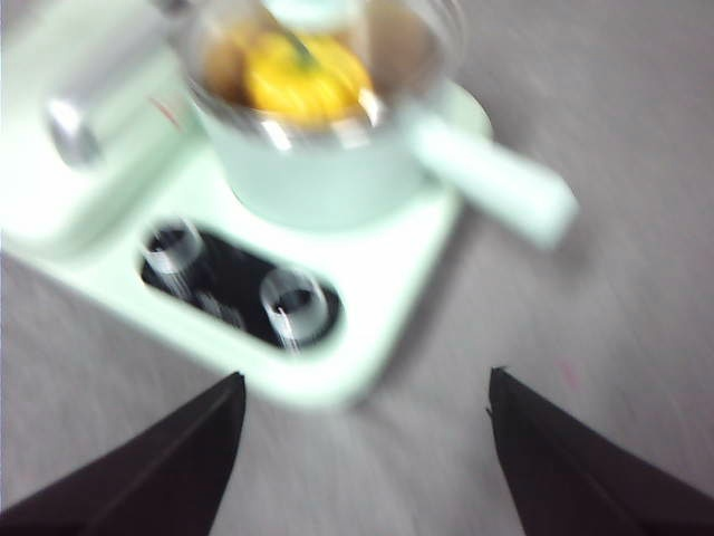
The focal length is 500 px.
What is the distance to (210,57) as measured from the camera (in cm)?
30.8

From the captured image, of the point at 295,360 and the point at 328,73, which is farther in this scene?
the point at 328,73

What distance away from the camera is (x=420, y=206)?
12.89 inches

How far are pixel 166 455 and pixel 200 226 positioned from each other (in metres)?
0.258

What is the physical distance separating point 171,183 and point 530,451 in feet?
1.018

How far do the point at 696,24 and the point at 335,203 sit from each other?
464 mm

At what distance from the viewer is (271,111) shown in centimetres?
32.2

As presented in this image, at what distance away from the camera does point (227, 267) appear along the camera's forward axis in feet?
1.008

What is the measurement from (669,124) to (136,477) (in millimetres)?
491

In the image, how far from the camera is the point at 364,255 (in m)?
0.310

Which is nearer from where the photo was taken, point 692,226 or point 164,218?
point 164,218

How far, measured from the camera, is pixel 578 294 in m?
0.355

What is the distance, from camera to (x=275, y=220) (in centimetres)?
31.9

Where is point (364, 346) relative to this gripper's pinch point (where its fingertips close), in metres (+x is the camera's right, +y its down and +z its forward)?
(-0.002, 0.015, 0.157)

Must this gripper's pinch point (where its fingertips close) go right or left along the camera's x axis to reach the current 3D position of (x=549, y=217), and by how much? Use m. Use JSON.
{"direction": "right", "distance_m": 0.088}

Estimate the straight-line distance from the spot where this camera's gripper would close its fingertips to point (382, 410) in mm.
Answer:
204

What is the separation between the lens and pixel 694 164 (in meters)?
0.412

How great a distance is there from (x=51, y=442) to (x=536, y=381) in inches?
12.05

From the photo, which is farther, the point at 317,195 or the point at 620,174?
the point at 620,174

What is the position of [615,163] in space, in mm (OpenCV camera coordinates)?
(205, -84, 416)

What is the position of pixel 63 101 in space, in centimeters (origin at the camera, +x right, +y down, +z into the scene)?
(-17.0, -9.3, 28.4)

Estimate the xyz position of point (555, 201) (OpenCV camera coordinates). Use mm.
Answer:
(91, -31, 244)

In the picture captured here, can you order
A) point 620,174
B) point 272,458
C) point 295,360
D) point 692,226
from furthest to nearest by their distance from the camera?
point 620,174, point 692,226, point 272,458, point 295,360

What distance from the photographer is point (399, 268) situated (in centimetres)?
30.5

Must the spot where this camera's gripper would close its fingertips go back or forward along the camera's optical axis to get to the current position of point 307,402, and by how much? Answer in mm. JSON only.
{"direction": "forward", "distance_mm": 144}

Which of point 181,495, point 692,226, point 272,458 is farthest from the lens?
point 692,226

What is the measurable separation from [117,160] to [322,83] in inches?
5.36
